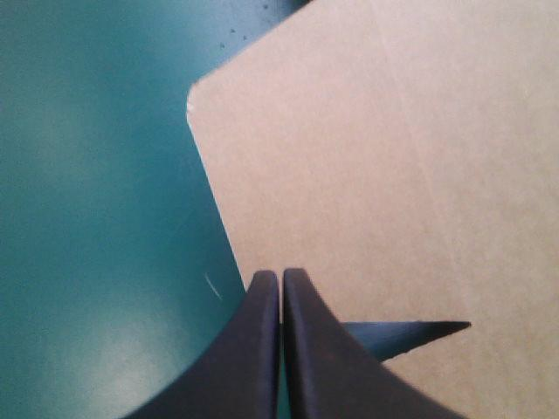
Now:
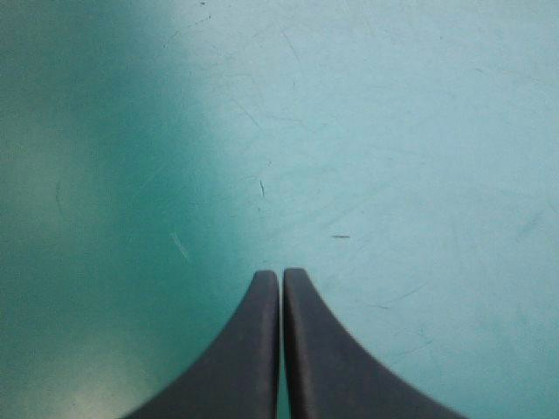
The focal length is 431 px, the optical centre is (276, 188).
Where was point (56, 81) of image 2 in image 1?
[90, 127]
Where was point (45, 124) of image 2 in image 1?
[84, 170]
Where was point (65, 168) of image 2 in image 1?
[106, 213]
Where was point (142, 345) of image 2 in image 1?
hidden
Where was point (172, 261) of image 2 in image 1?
[207, 300]
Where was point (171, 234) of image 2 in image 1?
[204, 275]
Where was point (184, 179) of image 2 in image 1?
[213, 222]
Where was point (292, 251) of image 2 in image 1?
hidden
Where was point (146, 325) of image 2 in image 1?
[187, 357]
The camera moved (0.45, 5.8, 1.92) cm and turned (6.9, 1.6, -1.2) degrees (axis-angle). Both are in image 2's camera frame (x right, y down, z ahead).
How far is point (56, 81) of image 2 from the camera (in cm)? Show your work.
Same point in image 1: (90, 127)
Lens distortion: small
Without the rotation = (90, 127) rotated by (-6.9, -1.6, 1.2) degrees = (78, 175)
Parallax in y = 175 − 81 = 94 px
Pixels from centre = 175 − 188 = -13 px
Depth = (focal length × move down − pixels from centre × move ahead) / parallax = (431 × 5.8 − (-13) × 1.92) / 94 = (2499.8 − (-24.96)) / 94 = 2524.76 / 94 = 26.9 cm
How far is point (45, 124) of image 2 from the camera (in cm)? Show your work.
Same point in image 1: (84, 170)
Lens distortion: small
Without the rotation = (84, 170) rotated by (-6.9, -1.6, 1.2) degrees = (69, 218)
Parallax in y = 218 − 124 = 94 px
Pixels from centre = 218 − 188 = 30 px
Depth = (focal length × move down − pixels from centre × move ahead) / parallax = (431 × 5.8 − 30 × 1.92) / 94 = (2499.8 − 57.6) / 94 = 2442.2 / 94 = 26.0 cm
